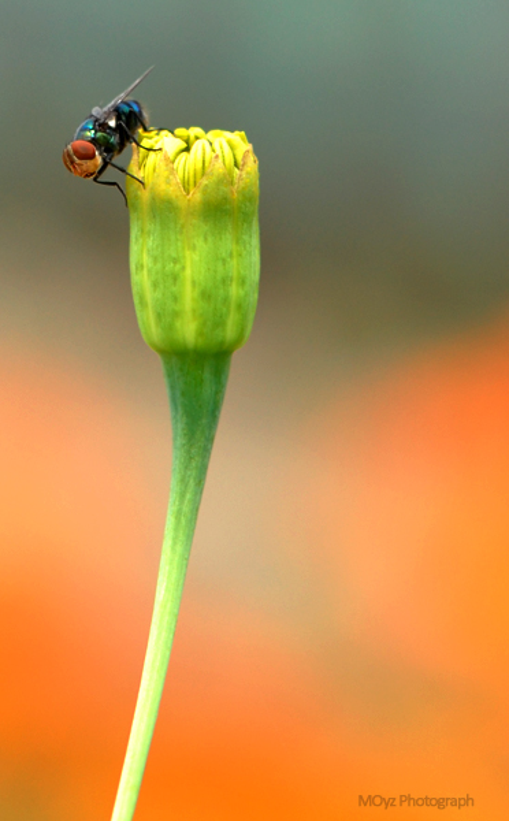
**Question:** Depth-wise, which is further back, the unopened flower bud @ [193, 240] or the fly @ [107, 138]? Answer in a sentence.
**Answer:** Seen from the camera, of the unopened flower bud @ [193, 240] and the fly @ [107, 138] the further one is the fly.

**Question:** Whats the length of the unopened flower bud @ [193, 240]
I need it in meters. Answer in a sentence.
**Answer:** Tip to tip, the unopened flower bud @ [193, 240] measures about 0.015 m.

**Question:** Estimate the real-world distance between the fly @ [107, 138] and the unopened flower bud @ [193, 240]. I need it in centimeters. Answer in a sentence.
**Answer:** A straight line from the fly @ [107, 138] to the unopened flower bud @ [193, 240] would be 2.9 cm long.

